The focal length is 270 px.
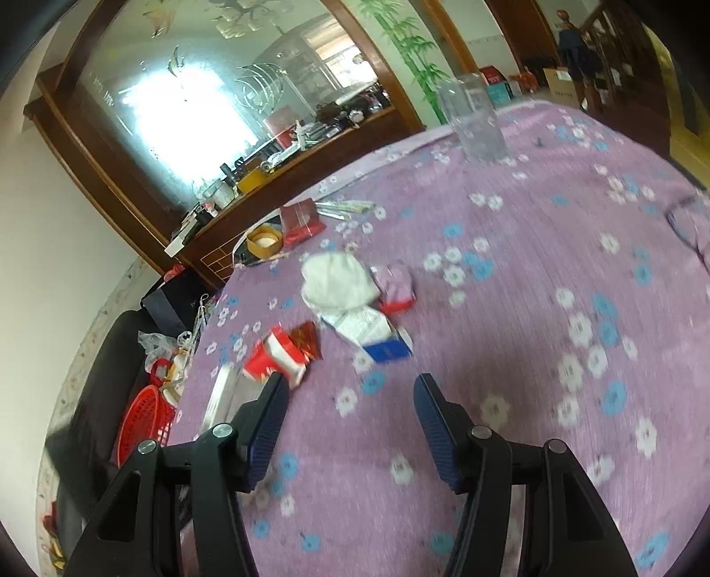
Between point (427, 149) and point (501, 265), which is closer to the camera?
point (501, 265)

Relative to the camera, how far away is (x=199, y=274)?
1274 millimetres

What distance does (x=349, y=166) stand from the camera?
621 mm

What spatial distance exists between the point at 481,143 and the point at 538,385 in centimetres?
38.6

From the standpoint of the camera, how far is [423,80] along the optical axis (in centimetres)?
65.9

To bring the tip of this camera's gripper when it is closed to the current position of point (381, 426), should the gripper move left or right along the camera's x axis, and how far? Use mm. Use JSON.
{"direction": "right", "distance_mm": 24}

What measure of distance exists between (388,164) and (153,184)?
4.217ft

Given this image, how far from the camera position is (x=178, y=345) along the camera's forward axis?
105.3 centimetres

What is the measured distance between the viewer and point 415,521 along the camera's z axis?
5.51 inches

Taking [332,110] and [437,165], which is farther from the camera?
[332,110]

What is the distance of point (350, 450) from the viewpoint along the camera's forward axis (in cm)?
20.3

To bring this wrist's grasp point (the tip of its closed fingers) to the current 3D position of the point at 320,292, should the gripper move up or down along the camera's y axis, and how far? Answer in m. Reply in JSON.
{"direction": "up", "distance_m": 0.048}

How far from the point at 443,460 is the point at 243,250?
61.7cm

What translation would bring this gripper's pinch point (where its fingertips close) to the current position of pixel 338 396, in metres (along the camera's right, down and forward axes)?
(-0.012, 0.048, 0.116)

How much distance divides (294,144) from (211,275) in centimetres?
80.5

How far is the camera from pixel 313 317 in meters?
0.341

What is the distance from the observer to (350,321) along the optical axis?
248 millimetres

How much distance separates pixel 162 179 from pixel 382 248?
1.365m

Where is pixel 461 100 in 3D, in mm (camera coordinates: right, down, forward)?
(175, -326, 311)

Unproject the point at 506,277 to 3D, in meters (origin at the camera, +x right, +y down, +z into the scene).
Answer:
(0.147, -0.027, 0.225)

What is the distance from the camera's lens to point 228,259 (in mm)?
1140

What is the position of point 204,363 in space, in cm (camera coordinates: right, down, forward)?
(-25.6, 10.0, 42.4)

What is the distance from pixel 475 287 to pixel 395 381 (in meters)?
0.116

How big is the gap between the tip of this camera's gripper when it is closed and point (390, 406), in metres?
0.100

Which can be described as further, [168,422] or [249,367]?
[168,422]

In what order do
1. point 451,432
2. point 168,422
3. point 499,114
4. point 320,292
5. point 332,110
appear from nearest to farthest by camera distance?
point 451,432
point 320,292
point 168,422
point 499,114
point 332,110

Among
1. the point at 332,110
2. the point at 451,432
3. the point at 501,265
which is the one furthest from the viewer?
the point at 332,110
